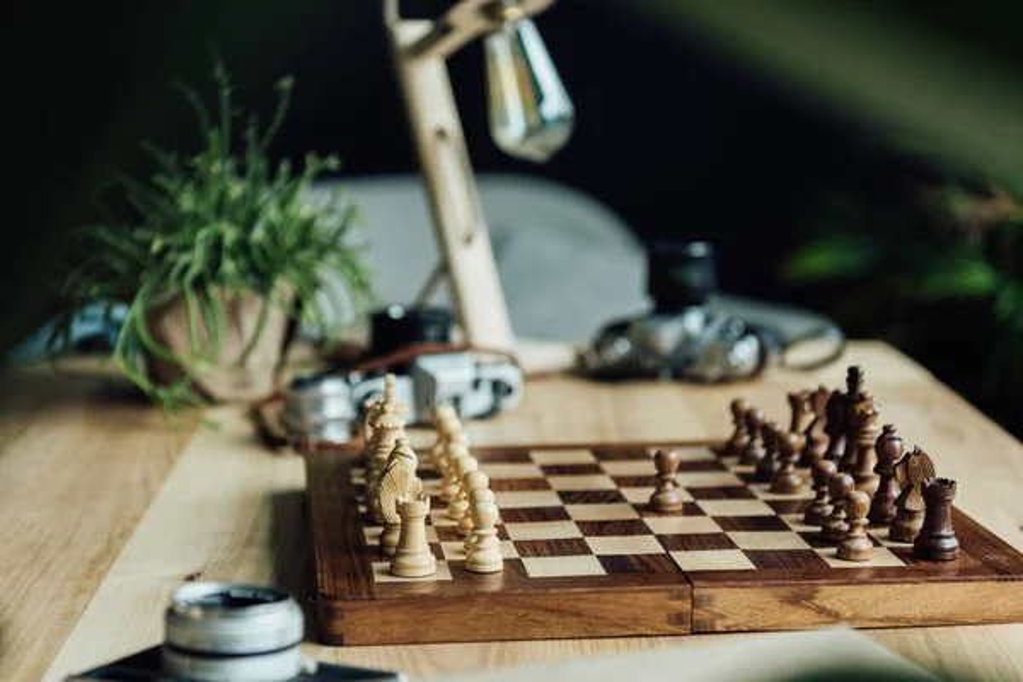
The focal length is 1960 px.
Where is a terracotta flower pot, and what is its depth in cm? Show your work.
Position in the image: (231, 348)
Edge pixels: (154, 340), (283, 346)
Apparent span = √((283 − 154)² + (346 − 340)²) = 129 px
True span ≈ 8.4 cm
Distance from the camera = focal length × true span ÷ apparent span = 1960 × 8.4 ÷ 129 = 127.6 cm
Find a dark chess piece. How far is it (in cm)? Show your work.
Position in the image: (851, 416)
Edge pixels: (846, 471), (855, 365)
Apparent span = √((855 − 846)² + (471 − 365)²) = 106 px
True span ≈ 5.5 cm
Distance from the camera = focal length × true span ÷ apparent span = 1960 × 5.5 ÷ 106 = 101.7 cm
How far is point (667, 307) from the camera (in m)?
1.337
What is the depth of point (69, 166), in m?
0.412
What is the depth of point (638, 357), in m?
1.350
